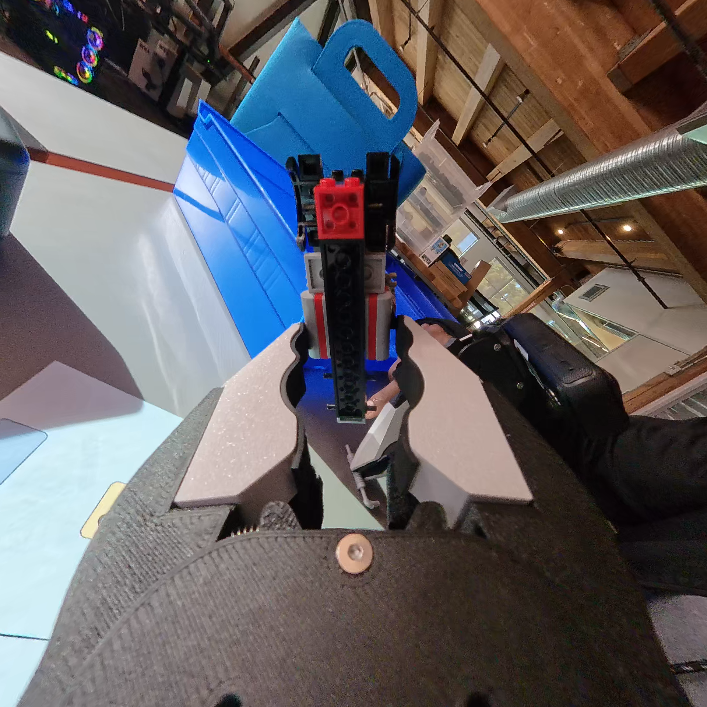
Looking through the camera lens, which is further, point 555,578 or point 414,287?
point 414,287

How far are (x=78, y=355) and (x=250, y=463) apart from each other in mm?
151

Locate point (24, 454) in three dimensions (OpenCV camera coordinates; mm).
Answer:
(-130, 40, 117)

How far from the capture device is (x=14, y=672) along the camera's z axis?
0.280 ft

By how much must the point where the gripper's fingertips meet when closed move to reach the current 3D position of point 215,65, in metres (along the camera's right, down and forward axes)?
(-1.493, -3.106, 3.066)

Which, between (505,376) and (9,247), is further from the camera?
(505,376)

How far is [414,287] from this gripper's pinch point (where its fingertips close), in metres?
0.516

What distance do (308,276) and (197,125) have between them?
12.57 inches

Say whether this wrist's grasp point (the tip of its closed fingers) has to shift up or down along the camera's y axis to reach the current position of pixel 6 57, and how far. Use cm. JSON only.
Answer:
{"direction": "up", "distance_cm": 28.3}

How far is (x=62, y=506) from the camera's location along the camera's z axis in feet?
0.377

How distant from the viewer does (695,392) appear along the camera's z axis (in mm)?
3484

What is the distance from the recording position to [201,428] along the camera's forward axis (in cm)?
7.9

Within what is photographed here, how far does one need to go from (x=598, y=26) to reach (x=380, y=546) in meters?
4.451

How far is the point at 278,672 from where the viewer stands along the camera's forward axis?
0.128 ft

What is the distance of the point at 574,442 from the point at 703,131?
7.933ft

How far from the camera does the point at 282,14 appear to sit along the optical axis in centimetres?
433.0

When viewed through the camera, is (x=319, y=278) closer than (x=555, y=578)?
No

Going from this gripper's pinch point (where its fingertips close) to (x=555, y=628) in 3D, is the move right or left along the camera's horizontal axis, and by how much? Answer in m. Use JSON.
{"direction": "right", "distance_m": 0.029}

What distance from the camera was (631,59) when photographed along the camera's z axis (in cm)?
245.3

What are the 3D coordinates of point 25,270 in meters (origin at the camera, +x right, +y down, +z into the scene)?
(-0.184, -0.046, 0.167)

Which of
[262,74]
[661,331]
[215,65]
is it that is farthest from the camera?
[661,331]

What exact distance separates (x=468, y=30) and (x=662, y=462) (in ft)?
19.928

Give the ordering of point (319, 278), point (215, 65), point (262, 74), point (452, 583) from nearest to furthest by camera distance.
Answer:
point (452, 583), point (319, 278), point (262, 74), point (215, 65)

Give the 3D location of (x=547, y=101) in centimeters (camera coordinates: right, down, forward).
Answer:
(195.1, -253.8, 299.1)

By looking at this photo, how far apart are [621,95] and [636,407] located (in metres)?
3.221

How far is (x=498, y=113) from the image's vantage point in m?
4.025

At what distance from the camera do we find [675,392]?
352.7cm
